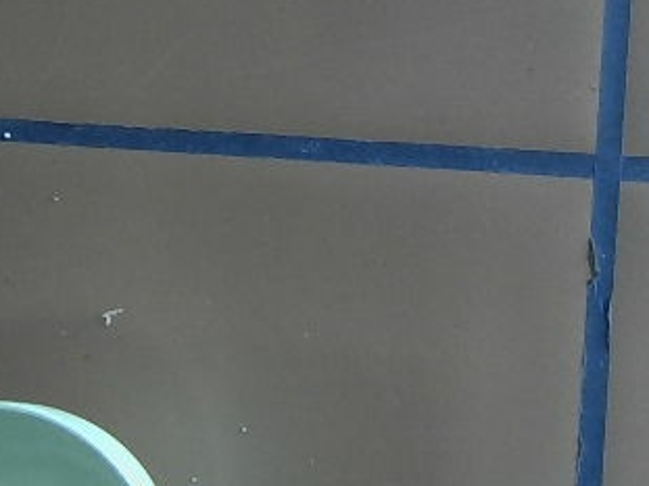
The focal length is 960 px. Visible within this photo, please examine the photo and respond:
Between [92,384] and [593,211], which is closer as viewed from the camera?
[593,211]

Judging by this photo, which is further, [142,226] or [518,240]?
[142,226]

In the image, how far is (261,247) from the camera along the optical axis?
403 mm

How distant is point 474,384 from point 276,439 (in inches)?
3.30

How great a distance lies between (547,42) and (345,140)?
91 mm

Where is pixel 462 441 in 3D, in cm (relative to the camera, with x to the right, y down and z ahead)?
(5.5, 7.8, 39.0)

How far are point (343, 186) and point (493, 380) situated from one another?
0.323 ft

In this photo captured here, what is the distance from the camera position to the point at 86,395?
1.376ft

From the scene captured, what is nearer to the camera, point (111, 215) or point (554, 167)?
point (554, 167)

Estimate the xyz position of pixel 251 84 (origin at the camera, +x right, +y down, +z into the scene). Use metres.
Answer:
(-0.031, -0.066, 0.402)

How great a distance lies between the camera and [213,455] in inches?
16.12

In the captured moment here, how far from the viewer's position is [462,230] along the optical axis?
38.7 cm

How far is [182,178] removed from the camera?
0.41m

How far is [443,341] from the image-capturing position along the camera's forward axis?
0.39m

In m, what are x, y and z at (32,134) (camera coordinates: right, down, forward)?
(-0.125, -0.047, 0.421)

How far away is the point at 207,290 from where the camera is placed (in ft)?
1.34

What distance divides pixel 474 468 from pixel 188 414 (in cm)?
11.9

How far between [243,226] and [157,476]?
0.358 feet

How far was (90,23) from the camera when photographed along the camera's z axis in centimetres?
41.5

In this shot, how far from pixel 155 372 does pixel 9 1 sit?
0.17 meters

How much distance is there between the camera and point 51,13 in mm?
418
